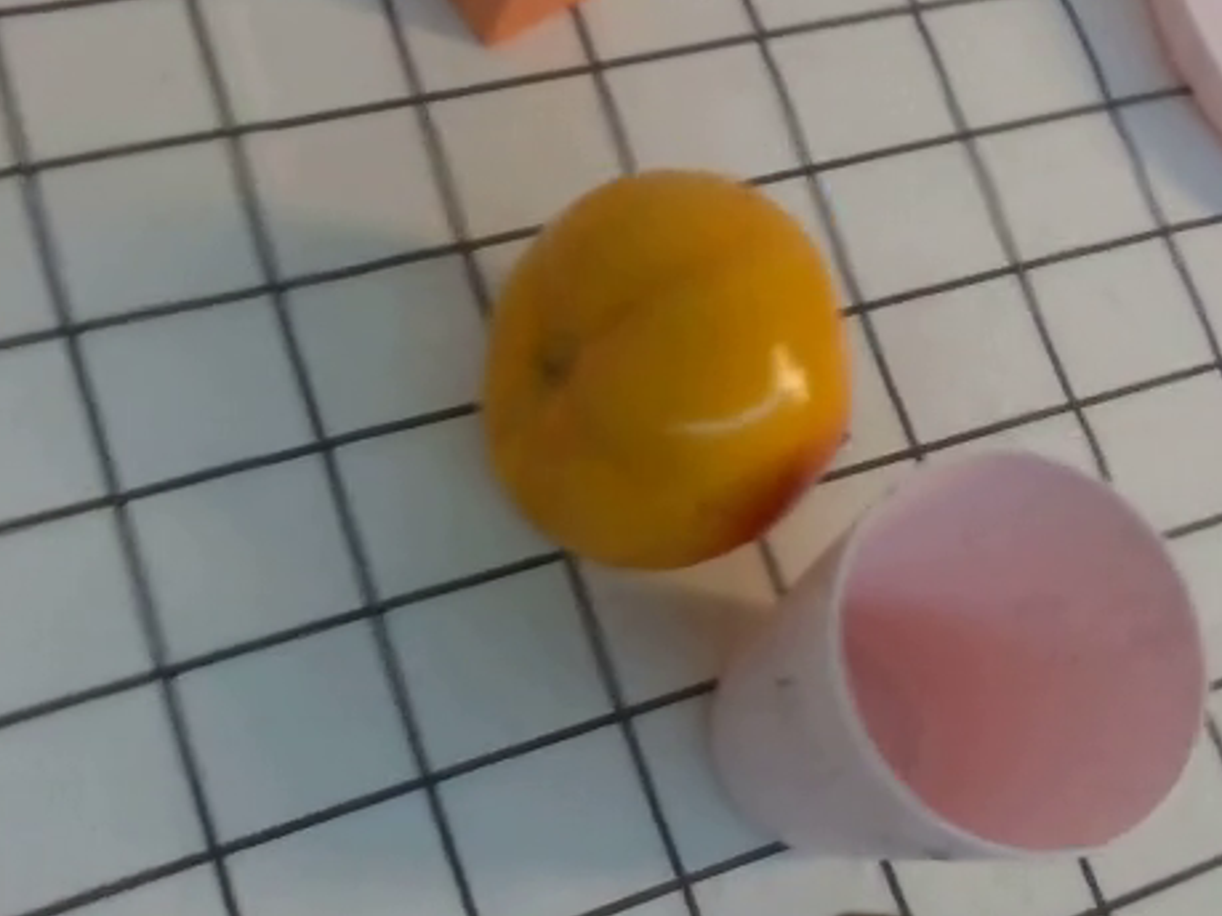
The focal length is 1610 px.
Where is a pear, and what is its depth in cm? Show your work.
Position in the image: (666, 366)
Endpoints: (666, 171), (666, 571)
Apparent size = 571 - 171 = 400 px
Real size ≈ 7.9 cm
Distance = focal length * real size / apparent size = 1610 * 7.9 / 400 = 31.8 cm
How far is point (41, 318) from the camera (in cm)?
35.8
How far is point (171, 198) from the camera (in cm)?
37.3
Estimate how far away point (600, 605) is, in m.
0.370
